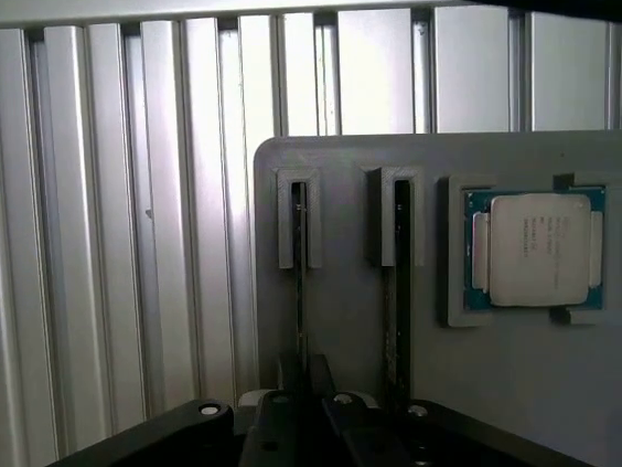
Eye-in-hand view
The processor chip located at x=539, y=231 has a width of 37 millimeters.
The estimated depth of the processor chip located at x=539, y=231 from the camera is 160 millimeters.
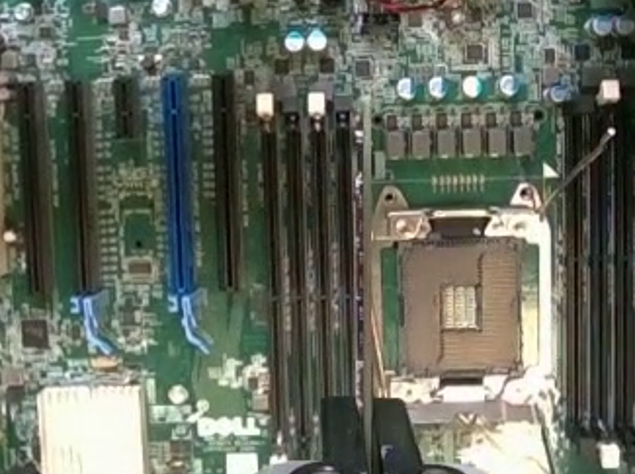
The estimated depth of the processor chip located at x=458, y=287 from the camera is 322 millimeters.
